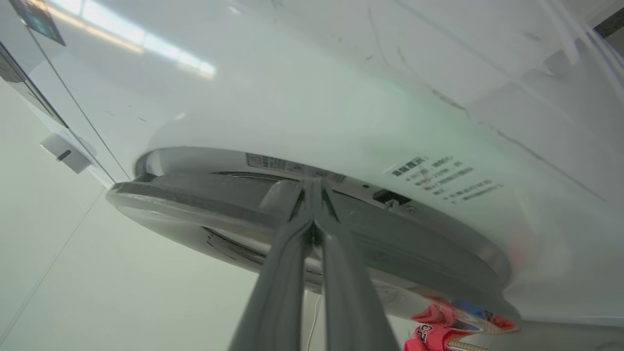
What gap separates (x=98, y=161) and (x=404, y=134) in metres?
0.338

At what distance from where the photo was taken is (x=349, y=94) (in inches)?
3.71

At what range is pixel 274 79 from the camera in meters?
0.098

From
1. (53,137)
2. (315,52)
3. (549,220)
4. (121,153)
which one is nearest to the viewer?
(315,52)

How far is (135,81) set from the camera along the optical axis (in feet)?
0.411

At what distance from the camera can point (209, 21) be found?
84mm

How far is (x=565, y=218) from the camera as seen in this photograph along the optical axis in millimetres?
123

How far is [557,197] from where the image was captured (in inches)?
4.38

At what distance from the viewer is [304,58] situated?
8.6cm

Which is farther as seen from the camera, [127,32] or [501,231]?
[501,231]

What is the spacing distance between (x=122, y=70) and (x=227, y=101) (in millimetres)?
59

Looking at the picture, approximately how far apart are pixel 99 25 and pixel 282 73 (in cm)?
8.4

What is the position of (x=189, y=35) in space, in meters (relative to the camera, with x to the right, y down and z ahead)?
(-0.046, -0.052, 0.091)

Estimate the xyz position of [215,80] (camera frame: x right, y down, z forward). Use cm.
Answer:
(-4.2, -4.1, 10.8)

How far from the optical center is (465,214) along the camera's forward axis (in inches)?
5.21

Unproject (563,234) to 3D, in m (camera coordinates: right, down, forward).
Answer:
(0.150, 0.038, 0.135)

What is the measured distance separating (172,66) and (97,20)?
0.111ft

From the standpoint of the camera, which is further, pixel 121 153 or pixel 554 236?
pixel 121 153

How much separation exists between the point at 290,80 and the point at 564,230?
174 millimetres

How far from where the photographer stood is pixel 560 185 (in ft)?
0.344

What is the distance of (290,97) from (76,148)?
1.036 ft

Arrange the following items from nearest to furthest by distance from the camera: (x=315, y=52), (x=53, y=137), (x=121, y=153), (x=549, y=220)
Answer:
(x=315, y=52)
(x=549, y=220)
(x=121, y=153)
(x=53, y=137)

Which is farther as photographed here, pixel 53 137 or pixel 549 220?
pixel 53 137
